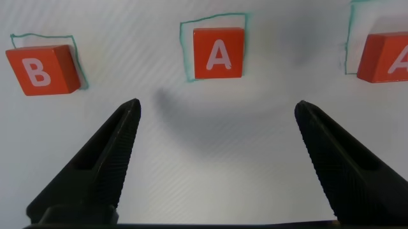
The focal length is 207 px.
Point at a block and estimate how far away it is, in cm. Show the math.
Position in the image: (390, 57)
Edges: (382, 33), (382, 82)
Apparent size = 82 - 33 = 49 px
Actual size ≈ 3.0 cm
Depth = focal length · actual size / apparent size = 207 · 3.0 / 49 = 12.7 cm
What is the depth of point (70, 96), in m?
0.150
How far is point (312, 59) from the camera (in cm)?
14.0
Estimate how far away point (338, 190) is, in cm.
8.7
